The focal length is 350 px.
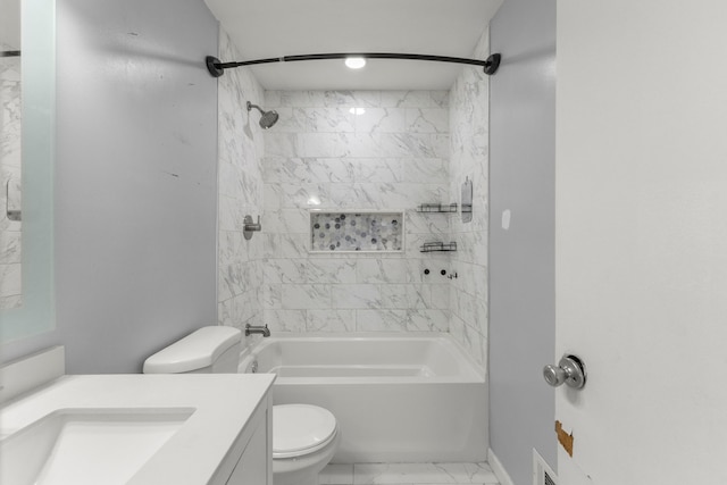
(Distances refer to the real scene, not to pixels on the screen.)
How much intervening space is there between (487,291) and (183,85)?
194 cm

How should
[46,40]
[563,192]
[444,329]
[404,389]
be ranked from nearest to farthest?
1. [563,192]
2. [46,40]
3. [404,389]
4. [444,329]

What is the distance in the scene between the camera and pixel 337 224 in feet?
10.1

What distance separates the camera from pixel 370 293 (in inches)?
119

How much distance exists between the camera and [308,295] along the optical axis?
119 inches

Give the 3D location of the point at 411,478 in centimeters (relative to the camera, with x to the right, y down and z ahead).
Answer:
(26, 130, 192)

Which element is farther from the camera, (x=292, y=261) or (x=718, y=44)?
(x=292, y=261)

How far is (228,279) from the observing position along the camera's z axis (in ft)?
7.27

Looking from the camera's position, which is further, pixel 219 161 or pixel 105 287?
pixel 219 161

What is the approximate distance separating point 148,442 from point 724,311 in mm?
1042

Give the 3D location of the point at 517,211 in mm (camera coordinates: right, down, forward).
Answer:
(741, -148, 1687)

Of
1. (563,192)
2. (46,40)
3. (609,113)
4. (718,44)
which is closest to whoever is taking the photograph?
(718,44)

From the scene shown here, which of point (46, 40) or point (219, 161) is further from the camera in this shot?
point (219, 161)

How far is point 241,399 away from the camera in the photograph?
32.9 inches

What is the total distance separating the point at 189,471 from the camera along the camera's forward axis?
579 millimetres

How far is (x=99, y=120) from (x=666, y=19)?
1.44m

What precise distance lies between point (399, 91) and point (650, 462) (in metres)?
2.99

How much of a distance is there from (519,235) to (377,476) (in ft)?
4.95

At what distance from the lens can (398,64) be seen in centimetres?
254

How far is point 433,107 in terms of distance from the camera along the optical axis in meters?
3.02

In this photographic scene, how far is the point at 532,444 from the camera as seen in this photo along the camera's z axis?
1532 millimetres

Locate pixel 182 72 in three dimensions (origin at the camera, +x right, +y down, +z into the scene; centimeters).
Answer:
(-86, -81, 166)

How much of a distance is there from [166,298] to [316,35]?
1.81 m
